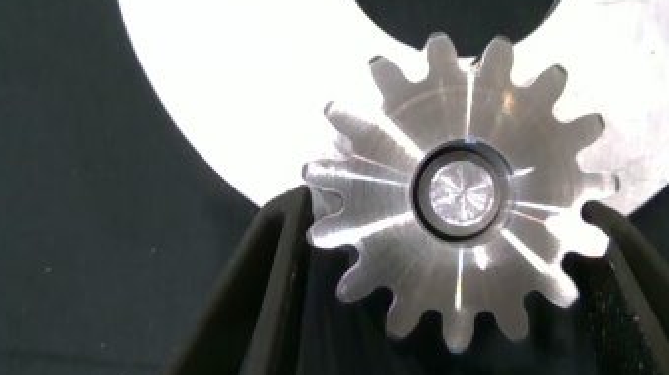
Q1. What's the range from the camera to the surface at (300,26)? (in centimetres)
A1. About 13.6 centimetres.

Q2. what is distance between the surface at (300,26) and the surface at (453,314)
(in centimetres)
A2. I'd say 6.9 centimetres.

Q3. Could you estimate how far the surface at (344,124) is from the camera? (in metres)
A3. Depth: 0.105 metres.

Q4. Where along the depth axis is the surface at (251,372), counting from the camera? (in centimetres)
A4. That's 7.9 centimetres.

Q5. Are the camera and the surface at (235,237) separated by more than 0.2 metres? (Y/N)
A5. N.

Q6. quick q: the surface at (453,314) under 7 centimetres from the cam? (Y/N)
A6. N.

